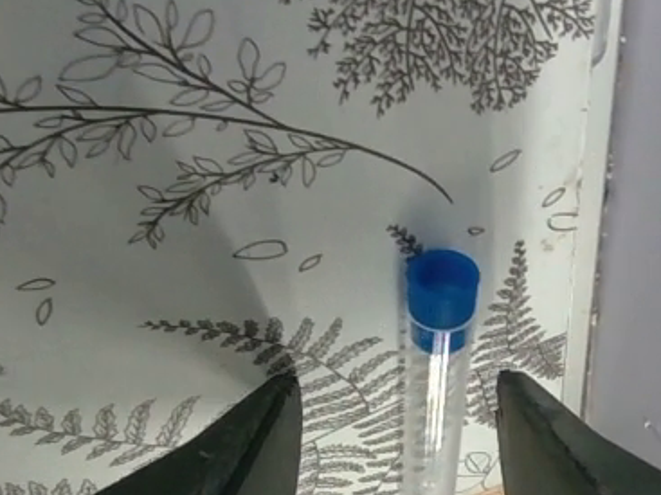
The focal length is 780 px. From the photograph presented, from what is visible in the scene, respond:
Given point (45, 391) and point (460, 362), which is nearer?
point (45, 391)

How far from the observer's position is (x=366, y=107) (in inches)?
4.59

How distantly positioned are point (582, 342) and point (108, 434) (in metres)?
0.112

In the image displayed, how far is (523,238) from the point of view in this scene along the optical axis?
14.6cm

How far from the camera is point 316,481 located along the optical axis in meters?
0.174

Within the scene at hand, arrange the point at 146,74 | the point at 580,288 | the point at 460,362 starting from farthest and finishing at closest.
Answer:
1. the point at 580,288
2. the point at 460,362
3. the point at 146,74

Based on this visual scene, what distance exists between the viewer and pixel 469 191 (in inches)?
5.28

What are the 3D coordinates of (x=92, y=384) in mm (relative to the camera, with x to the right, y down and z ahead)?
(-40, 23, 134)

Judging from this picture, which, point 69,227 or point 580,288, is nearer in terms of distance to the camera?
point 69,227

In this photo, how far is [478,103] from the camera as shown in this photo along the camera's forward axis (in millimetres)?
123

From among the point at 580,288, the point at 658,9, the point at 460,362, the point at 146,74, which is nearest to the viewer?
the point at 146,74

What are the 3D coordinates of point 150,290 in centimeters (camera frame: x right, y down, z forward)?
(-2.8, 0.7, 12.5)

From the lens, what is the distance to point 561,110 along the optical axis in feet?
0.424

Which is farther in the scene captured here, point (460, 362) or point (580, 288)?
point (580, 288)

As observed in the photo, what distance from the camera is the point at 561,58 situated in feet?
0.402

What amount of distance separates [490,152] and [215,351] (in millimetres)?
59

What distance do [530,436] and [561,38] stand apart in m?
0.062

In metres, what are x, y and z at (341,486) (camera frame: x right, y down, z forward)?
(0.003, 0.056, 0.179)

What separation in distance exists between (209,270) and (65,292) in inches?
0.85

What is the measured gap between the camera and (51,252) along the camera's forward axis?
0.379 feet

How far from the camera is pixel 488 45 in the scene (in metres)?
0.117

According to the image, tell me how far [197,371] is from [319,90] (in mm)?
57
